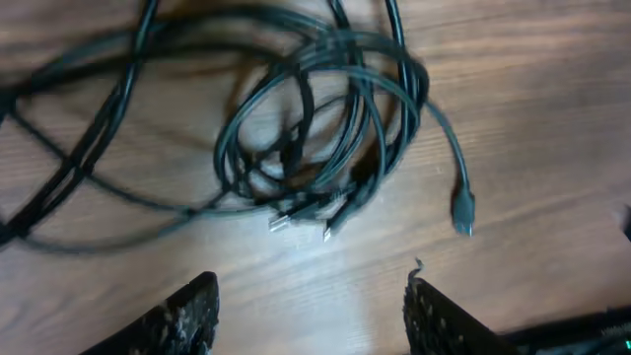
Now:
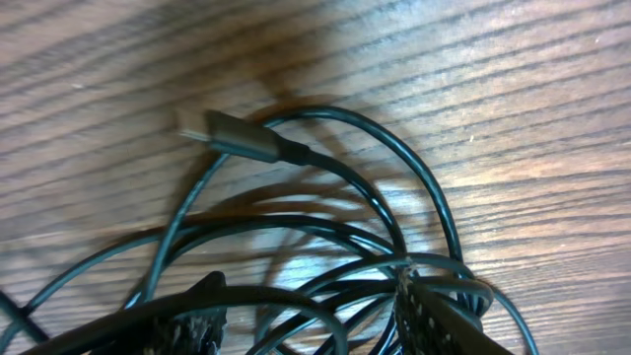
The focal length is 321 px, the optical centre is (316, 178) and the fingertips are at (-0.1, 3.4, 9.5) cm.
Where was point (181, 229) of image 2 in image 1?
[153, 25]
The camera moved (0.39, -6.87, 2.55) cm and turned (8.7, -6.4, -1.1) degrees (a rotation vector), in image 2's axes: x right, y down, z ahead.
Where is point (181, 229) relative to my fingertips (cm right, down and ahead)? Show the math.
Same point in image 1: (153, 25)
Lens distortion: small
Without the rotation = (153, 25) rotated by (-8.7, 6.4, 1.1) degrees = (206, 84)
Parallax in y = 84 - 229 = -145 px
Pixels from centre = 84 - 178 = -94 px
Depth = (focal length × move down - pixels from centre × move ahead) / parallax = (321 × (-6.87) - (-94) × 2.55) / (-145) = (-2205.27 - (-239.7)) / (-145) = -1965.57 / (-145) = 13.6 cm
Right of the camera = (x - centre x) × depth / focal length = (181 - 316) × 13.6 / 321 = -5.7 cm
Down from the camera = (y - centre y) × depth / focal length = (229 - 178) × 13.6 / 321 = 2.2 cm
Offset = (right, down, depth) - fingertips = (-5.7, 2.2, 13.6) - (-0.1, 3.4, 9.5) = (-5.6, -1.2, 4.1) cm
Would closing now pinch that exact spot? no
